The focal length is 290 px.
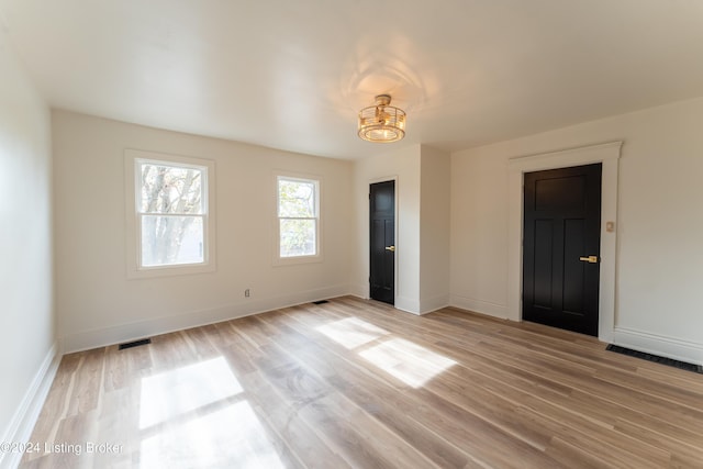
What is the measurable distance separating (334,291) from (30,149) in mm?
4194

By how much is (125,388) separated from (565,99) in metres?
4.73

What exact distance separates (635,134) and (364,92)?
119 inches

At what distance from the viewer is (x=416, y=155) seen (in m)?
4.34

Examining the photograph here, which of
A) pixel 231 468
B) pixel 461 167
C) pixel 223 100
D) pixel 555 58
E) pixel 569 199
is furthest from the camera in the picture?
pixel 461 167

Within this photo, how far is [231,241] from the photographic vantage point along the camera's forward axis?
4172mm

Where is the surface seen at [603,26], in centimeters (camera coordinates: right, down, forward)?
(154, -127, 177)

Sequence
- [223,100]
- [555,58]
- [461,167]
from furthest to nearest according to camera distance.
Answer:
[461,167] > [223,100] > [555,58]

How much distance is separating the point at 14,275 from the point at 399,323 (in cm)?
369

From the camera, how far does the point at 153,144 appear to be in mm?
3529

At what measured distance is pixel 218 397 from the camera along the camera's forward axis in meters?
2.30

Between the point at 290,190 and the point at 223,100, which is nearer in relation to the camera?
the point at 223,100

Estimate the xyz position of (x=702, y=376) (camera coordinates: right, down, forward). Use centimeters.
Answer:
(313, 127, 258)

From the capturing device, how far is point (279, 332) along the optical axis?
3.66 meters

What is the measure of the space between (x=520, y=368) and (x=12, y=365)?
3905 millimetres

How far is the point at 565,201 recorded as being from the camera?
3670mm

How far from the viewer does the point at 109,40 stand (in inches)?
74.5

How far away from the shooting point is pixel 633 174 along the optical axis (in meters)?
3.16

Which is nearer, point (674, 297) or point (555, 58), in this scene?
point (555, 58)

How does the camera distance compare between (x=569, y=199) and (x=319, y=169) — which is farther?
(x=319, y=169)

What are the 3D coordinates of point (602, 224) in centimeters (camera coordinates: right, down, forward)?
(292, -11, 335)

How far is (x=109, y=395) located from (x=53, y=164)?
2.40 metres

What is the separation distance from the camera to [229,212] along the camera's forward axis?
414 cm
